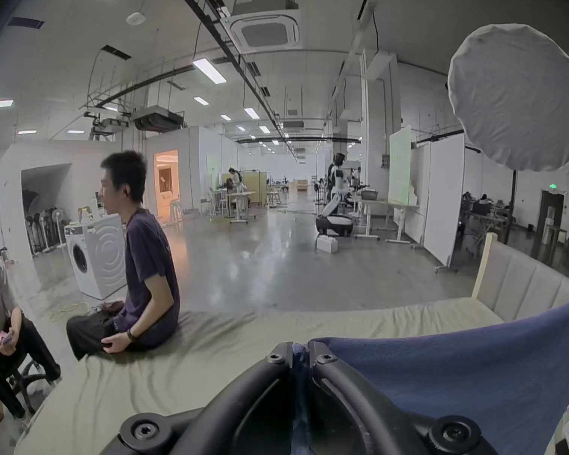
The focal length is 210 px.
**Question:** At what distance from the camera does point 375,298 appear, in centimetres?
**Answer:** ~182 cm

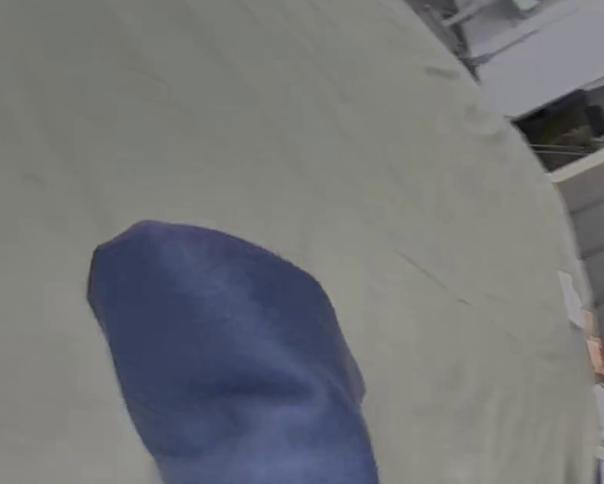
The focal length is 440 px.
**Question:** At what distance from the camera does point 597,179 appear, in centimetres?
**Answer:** ~127 cm

